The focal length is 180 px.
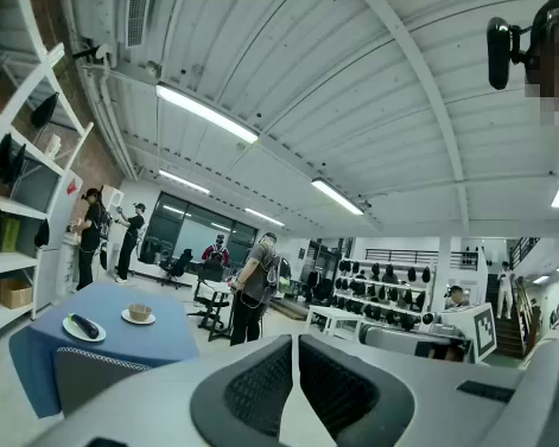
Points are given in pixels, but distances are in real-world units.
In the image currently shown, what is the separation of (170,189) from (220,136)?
309.0 cm

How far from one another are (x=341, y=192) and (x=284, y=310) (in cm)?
376.7

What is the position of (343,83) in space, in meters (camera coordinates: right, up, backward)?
(0.549, 1.286, -1.376)

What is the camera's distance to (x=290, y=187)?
12.006 ft

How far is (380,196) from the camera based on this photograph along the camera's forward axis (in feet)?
9.430

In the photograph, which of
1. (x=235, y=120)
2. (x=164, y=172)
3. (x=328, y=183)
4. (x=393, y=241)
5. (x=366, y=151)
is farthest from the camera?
(x=393, y=241)

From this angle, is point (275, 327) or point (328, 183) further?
point (275, 327)

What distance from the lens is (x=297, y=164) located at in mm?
2563

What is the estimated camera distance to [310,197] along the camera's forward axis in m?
3.832

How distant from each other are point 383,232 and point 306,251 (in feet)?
8.267

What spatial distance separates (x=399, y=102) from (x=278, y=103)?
1.223 m

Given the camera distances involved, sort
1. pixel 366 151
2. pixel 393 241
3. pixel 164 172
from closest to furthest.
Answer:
pixel 366 151 < pixel 164 172 < pixel 393 241

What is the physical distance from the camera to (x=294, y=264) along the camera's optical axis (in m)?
5.383

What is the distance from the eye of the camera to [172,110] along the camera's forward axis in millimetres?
2197

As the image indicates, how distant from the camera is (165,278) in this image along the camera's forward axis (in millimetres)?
4322

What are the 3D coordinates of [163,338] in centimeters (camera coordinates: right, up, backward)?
(-46.7, -43.5, -55.2)

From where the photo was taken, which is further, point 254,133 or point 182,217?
point 182,217

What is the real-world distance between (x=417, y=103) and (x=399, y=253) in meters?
5.086

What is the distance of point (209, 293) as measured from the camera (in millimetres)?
2551

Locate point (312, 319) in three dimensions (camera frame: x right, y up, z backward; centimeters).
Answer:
(85.7, -251.4, -421.7)

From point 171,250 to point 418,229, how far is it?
618.7cm

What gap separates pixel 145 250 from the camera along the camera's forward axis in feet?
14.102

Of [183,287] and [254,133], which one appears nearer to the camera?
[254,133]
